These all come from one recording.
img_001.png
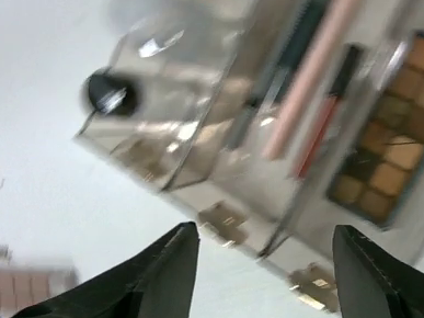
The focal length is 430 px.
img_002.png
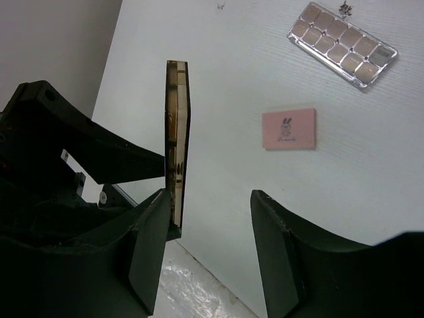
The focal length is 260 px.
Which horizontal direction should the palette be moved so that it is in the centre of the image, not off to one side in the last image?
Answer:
Left.
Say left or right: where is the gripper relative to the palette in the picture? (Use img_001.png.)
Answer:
Left.
